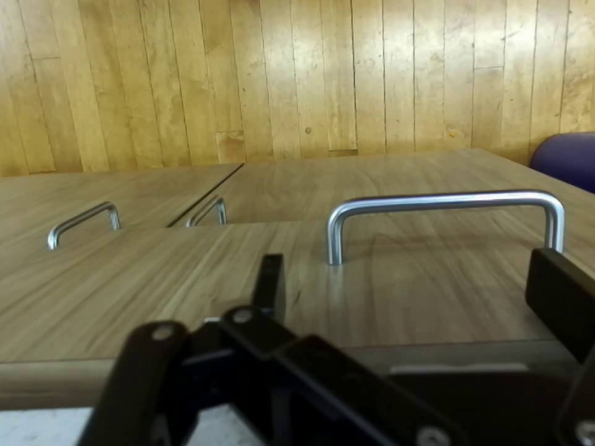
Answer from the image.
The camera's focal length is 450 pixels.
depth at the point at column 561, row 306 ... 13.4 centimetres
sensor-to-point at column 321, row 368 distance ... 8.9 centimetres
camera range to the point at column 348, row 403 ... 7.9 centimetres
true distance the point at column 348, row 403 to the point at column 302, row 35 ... 88.2 centimetres
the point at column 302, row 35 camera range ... 87.0 centimetres
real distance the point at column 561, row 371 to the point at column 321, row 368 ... 10.9 centimetres
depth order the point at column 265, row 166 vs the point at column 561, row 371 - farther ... The point at column 265, row 166
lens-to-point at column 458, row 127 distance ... 89.8 centimetres
